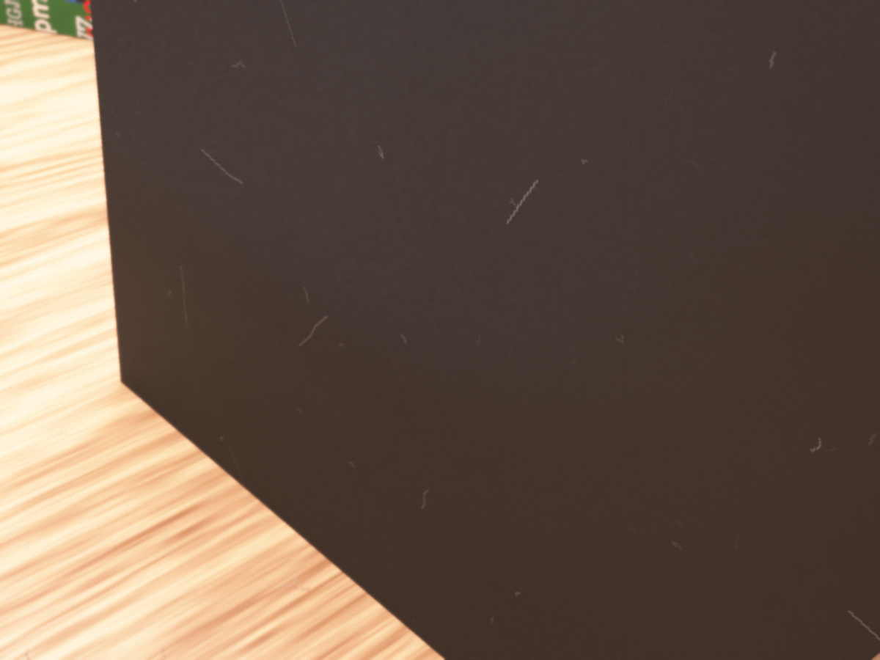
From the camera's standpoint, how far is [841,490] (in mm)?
150

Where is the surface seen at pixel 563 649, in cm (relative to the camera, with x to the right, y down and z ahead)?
(2.8, 7.4, 22.1)

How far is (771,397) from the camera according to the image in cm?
14.9

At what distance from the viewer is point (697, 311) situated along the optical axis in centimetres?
14.9

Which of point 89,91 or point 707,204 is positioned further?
point 89,91

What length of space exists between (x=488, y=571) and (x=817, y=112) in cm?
13.8

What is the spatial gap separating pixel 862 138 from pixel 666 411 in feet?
0.196

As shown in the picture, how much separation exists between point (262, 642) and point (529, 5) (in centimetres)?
18.3

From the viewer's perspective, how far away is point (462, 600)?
0.239 m

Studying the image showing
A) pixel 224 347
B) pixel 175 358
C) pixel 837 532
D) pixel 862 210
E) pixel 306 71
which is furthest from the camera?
pixel 175 358

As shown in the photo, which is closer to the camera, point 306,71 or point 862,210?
point 862,210

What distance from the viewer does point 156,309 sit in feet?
0.860

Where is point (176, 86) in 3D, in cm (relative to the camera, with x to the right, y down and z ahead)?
(-5.6, -5.2, 20.5)

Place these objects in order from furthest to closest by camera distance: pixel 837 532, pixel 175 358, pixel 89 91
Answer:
pixel 89 91 → pixel 175 358 → pixel 837 532

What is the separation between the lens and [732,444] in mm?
159

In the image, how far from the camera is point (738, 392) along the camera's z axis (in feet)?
0.500

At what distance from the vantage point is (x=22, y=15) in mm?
414

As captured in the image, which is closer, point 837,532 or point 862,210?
point 862,210

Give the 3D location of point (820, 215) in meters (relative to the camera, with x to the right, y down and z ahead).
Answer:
(0.051, -0.015, 0.129)

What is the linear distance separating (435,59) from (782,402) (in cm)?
7.7

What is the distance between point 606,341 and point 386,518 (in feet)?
0.325

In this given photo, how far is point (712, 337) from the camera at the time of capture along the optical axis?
0.492ft

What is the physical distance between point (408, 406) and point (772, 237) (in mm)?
98
